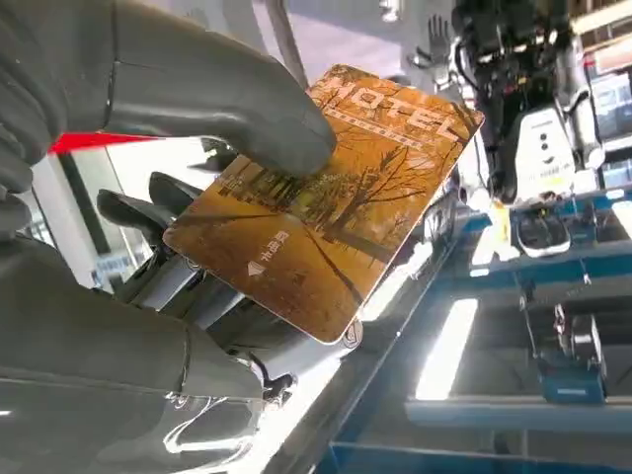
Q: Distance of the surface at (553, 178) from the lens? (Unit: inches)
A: About 69.9 in.
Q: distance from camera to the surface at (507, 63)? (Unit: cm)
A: About 177.0 cm.
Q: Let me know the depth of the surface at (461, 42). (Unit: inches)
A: About 70.7 in.
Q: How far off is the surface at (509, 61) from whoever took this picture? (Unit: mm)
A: About 1770 mm.
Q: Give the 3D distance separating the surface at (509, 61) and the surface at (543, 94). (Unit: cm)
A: About 21.0 cm.
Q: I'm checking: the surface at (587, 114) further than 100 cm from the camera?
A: Yes.
